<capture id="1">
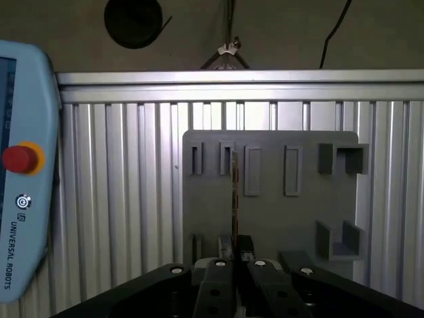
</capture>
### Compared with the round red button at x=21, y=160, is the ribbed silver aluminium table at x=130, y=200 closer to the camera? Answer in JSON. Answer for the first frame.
{"answer": false}

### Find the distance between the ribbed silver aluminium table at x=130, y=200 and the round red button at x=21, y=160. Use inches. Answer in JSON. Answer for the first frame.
{"answer_in": 4.8}

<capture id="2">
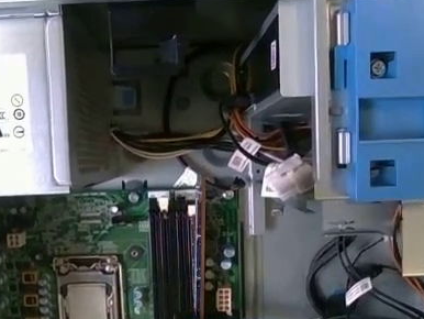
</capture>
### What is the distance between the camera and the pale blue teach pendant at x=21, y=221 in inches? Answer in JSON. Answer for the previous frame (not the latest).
{"answer_in": 11.7}

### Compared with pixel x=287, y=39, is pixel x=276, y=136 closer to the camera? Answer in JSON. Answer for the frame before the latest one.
{"answer": true}

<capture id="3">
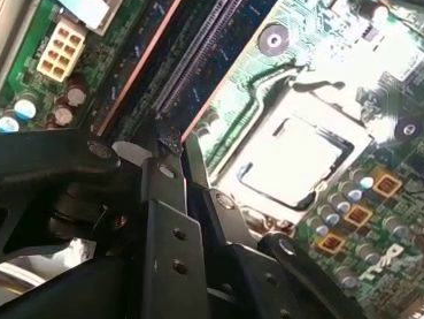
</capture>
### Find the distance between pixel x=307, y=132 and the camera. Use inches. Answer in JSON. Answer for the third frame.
{"answer_in": 7.6}

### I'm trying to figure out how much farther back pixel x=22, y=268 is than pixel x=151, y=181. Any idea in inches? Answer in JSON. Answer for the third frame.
{"answer_in": 3.8}

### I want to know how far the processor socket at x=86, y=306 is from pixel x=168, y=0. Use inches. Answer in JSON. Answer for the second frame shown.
{"answer_in": 9.4}

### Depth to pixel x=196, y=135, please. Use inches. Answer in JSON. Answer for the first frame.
{"answer_in": 12.4}

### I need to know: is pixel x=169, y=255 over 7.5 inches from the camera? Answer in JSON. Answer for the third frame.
{"answer": false}

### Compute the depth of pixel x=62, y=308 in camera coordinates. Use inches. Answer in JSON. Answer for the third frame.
{"answer_in": 2.7}

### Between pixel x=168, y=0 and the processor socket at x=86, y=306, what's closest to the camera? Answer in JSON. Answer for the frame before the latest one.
{"answer": "pixel x=168, y=0"}

